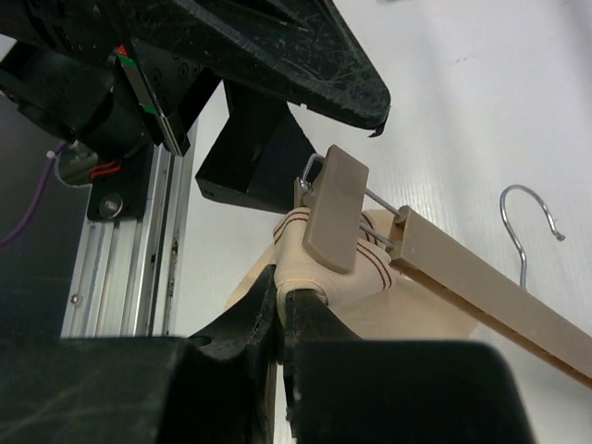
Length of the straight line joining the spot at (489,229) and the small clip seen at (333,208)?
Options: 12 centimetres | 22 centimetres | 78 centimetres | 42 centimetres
22 centimetres
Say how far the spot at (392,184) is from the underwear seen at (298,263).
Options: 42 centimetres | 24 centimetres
24 centimetres
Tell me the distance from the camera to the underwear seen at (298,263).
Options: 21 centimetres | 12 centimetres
12 centimetres
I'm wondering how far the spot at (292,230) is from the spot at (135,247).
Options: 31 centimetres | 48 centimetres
31 centimetres
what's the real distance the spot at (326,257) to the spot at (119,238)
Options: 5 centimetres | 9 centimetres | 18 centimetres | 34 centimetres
34 centimetres
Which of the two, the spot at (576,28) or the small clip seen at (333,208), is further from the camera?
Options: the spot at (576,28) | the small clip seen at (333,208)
the spot at (576,28)
